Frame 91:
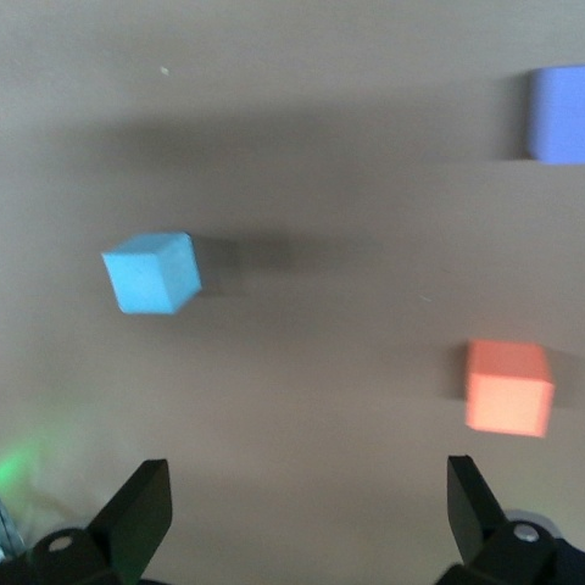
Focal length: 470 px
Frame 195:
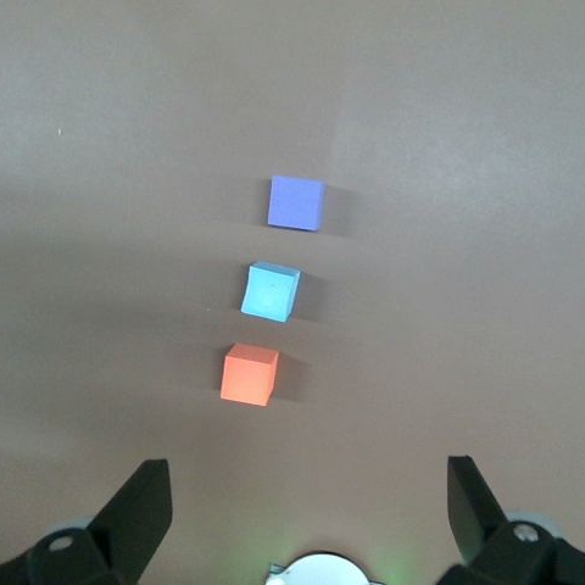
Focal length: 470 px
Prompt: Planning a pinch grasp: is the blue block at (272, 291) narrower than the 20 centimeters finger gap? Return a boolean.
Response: True

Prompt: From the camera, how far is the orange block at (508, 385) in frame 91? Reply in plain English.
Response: Its depth is about 40.6 centimeters.

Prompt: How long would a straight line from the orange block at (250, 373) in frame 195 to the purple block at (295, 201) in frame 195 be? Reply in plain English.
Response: That's roughly 23.2 centimeters.

